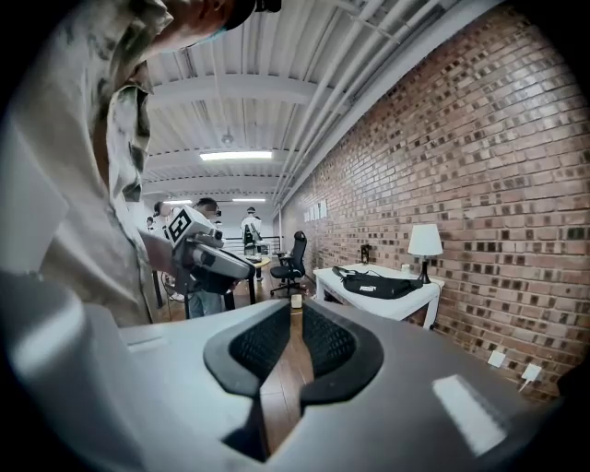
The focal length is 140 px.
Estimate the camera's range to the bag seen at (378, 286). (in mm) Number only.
644
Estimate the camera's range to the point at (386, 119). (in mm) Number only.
934
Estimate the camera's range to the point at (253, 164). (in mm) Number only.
3622
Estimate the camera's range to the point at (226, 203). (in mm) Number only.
4790
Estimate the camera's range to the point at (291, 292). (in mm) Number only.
2275
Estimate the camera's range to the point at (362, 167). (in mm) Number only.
1358
